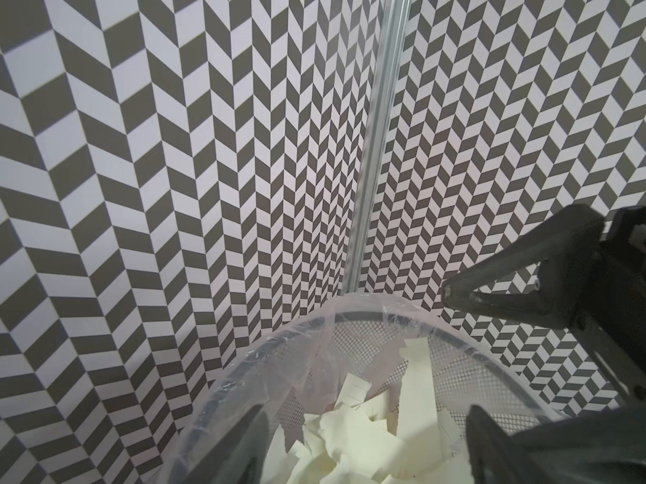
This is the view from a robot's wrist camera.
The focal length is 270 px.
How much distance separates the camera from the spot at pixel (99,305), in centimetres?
It's roughly 24.6 centimetres from the lens.
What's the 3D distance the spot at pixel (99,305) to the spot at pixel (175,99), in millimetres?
It's about 173 millimetres.
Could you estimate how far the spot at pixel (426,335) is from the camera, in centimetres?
The camera is 23.0 centimetres from the spot at pixel (426,335).
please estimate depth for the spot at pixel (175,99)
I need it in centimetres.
I'd estimate 24.1 centimetres.
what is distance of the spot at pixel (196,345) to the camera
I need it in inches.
Looks like 13.6 inches.
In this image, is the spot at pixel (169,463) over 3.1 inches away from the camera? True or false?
True.
